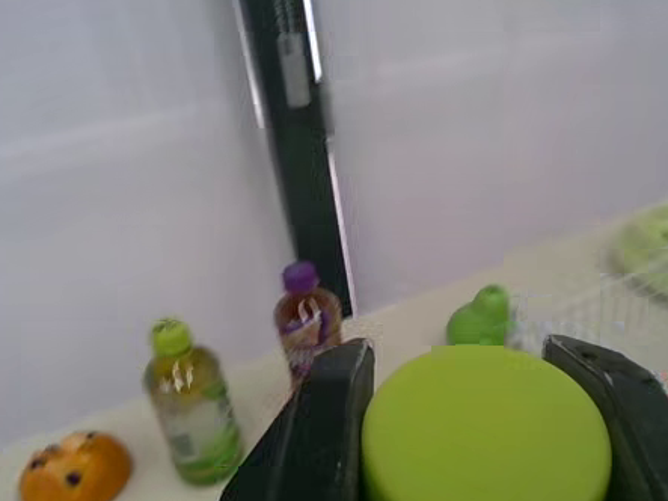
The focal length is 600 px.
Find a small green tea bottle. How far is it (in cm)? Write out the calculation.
Position in the image: (184, 381)
Edge pixels: (156, 413), (225, 386)
Size in the image = sqrt((225 - 156)^2 + (413 - 386)^2) = 74 px
True size: about 5.7 cm
Distance from the camera = focal length * true size / size in the image = 600 * 5.7 / 74 = 46.2 cm
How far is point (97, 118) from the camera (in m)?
0.630
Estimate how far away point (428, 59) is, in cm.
77.1
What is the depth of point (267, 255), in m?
0.798
